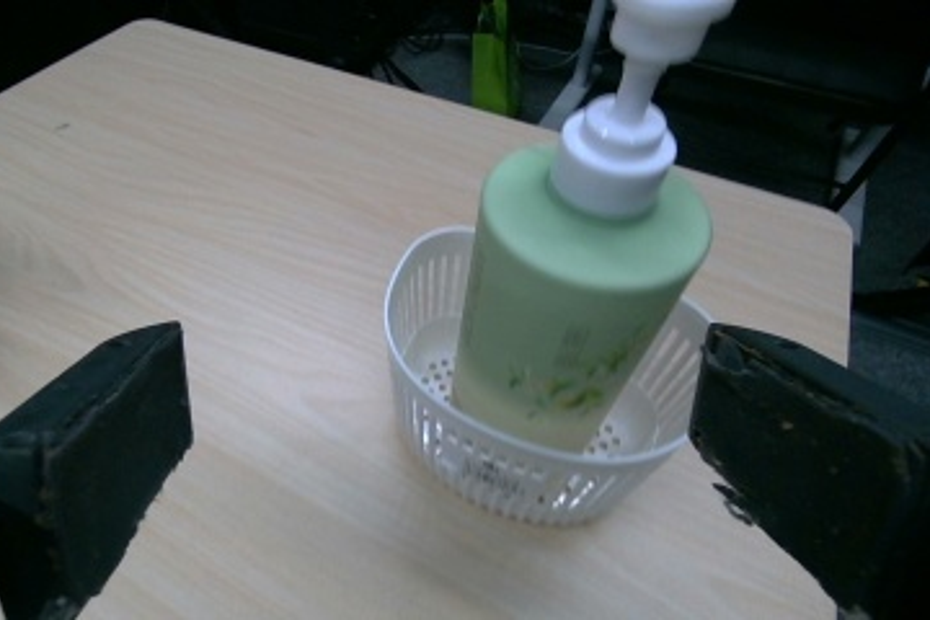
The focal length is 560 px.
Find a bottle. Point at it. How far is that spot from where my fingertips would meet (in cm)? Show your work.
Where the fingertips would meet: pixel (433, 342), depth ≈ 11.2 cm
Bottle: pixel (592, 228), depth ≈ 18.1 cm
Forward = object depth - fingertip depth = 18.1 - 11.2 = 6.9 cm
Right of the fingertips ≈ 5.7 cm
Down from the fingertips ≈ -3.3 cm
Total distance = √(forward² + right² + down²) = √(6.9² + 5.7² + (-3.3)²) = 9.5 cm
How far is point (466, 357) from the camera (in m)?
0.245
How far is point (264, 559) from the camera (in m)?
0.296
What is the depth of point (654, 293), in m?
0.175
